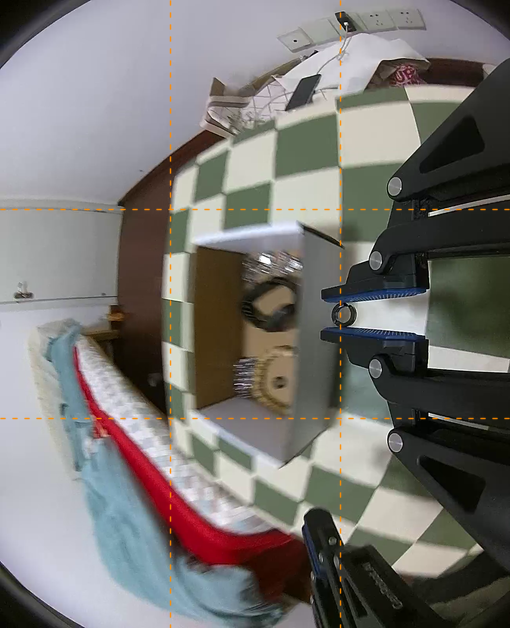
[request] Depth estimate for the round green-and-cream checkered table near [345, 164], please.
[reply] 0.182 meters
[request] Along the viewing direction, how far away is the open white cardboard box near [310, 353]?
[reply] 0.164 meters
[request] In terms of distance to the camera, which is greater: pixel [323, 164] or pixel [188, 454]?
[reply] pixel [188, 454]
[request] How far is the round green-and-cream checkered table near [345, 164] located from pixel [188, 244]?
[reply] 0.248 meters
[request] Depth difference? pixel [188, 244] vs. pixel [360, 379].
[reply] 0.149 meters
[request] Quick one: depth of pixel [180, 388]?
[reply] 0.380 meters
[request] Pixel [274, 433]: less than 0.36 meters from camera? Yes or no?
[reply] yes
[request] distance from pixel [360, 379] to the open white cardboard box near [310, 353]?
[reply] 0.063 meters
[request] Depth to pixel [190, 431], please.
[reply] 0.378 meters
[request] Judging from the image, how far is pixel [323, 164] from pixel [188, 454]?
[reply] 0.503 meters
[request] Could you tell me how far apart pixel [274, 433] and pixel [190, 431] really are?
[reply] 0.244 meters
